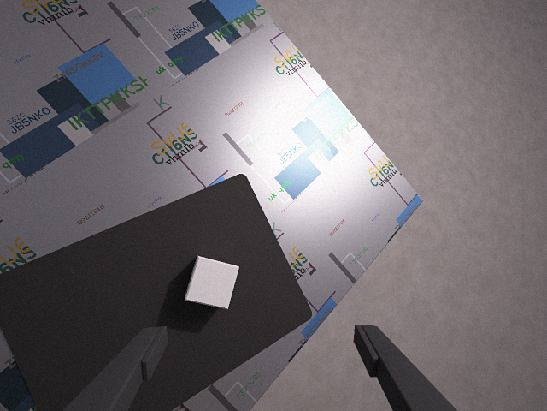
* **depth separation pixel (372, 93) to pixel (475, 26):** 0.30 m
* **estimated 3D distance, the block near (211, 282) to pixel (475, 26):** 2.19 m
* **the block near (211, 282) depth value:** 0.31 m
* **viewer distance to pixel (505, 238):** 1.48 m
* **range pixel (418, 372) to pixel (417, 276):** 1.38 m
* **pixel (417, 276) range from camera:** 1.29 m
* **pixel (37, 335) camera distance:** 0.29 m
